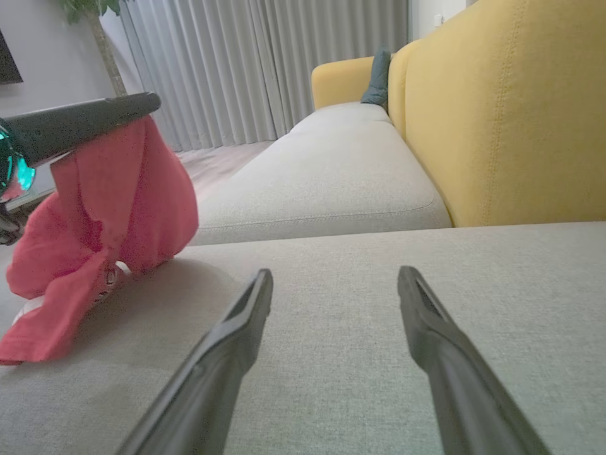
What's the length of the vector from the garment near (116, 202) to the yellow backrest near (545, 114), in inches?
20.3 inches
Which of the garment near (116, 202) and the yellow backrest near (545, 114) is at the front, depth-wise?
The garment
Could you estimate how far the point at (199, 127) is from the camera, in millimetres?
3942 millimetres
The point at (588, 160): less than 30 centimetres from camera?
No
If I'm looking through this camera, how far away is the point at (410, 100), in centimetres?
124.2 centimetres
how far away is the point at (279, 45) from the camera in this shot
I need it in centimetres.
343.0 centimetres
